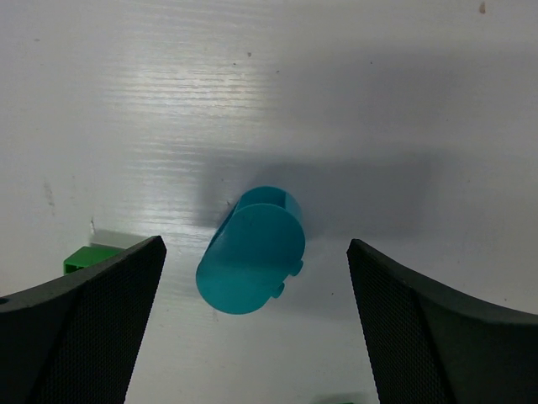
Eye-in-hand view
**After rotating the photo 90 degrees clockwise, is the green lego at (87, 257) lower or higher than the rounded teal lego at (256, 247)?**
Higher

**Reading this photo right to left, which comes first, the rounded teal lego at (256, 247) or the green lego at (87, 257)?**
The rounded teal lego

